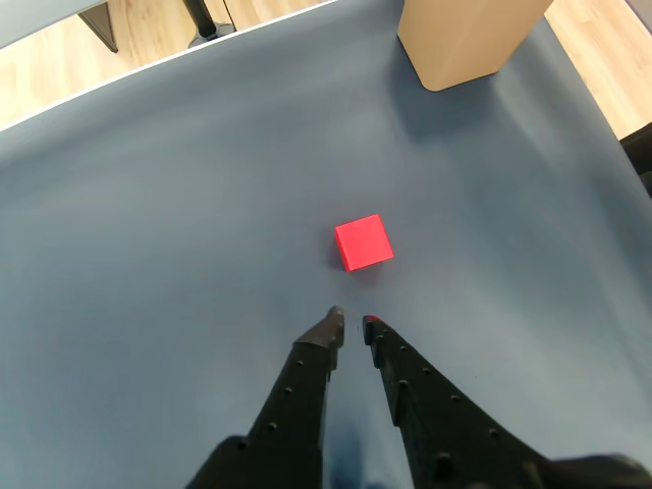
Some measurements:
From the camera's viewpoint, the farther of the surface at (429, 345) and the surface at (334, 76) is the surface at (334, 76).
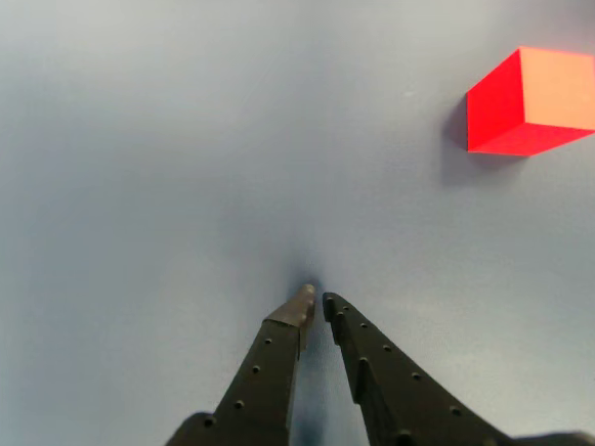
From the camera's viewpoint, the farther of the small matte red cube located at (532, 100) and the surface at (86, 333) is the surface at (86, 333).
